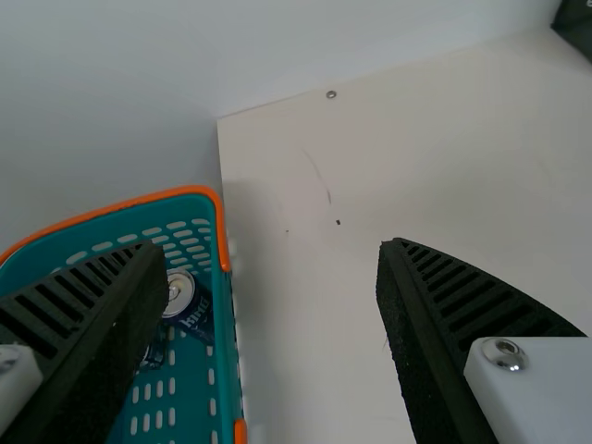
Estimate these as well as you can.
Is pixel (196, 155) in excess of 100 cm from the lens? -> Nope.
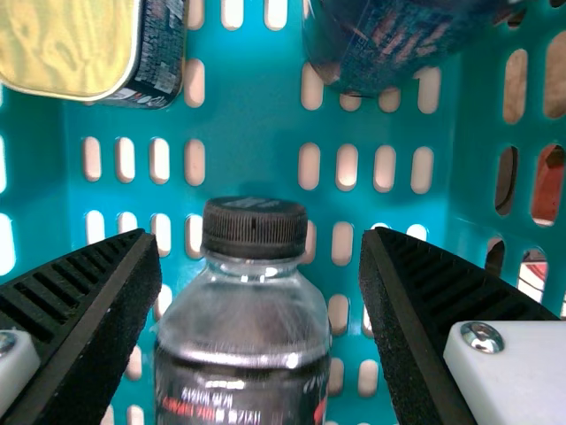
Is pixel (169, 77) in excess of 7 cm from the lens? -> Yep.
